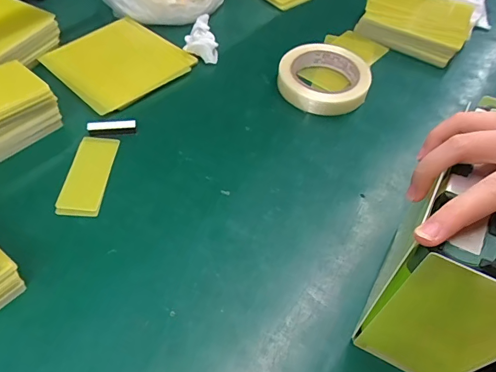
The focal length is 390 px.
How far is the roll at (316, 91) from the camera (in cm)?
49.6
